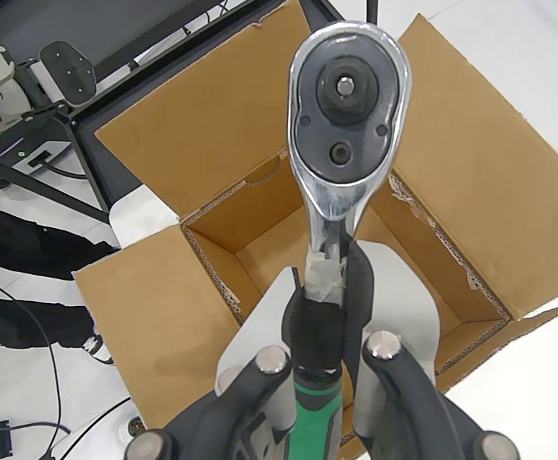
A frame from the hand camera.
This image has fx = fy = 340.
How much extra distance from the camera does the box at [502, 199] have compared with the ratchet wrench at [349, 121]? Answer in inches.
Approximately 8.3 in
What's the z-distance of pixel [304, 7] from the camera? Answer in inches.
Approximately 41.0 in
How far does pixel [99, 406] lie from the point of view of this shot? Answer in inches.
Approximately 46.7 in
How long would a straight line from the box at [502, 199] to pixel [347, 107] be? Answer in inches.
Approximately 11.4 in
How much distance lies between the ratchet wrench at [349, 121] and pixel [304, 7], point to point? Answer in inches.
Approximately 44.8 in
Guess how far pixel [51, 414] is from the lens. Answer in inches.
Approximately 48.3 in
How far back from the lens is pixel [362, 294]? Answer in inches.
Approximately 3.7 in
